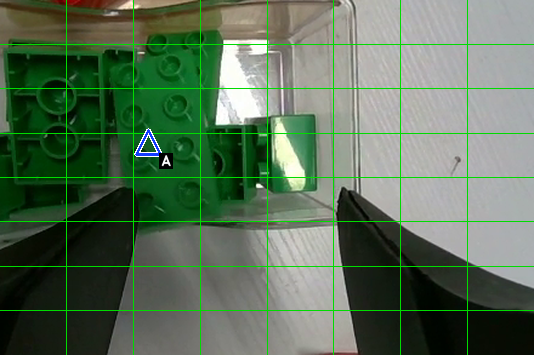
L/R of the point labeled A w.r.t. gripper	left
